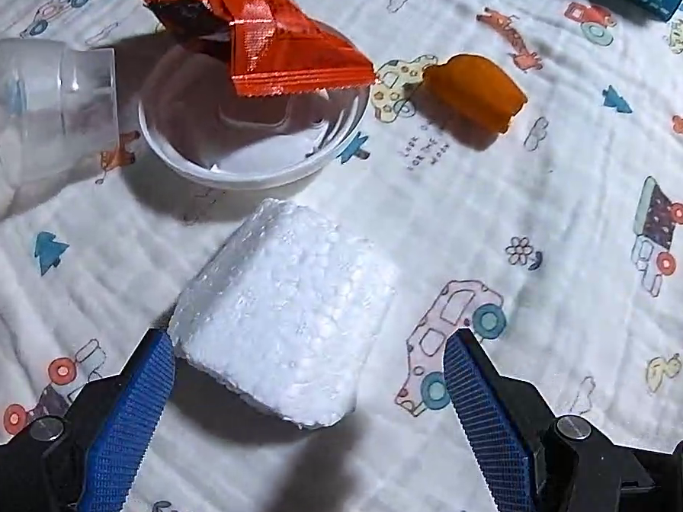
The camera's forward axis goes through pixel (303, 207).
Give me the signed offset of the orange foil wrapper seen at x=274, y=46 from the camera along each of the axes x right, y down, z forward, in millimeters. (-10, -58, 152)
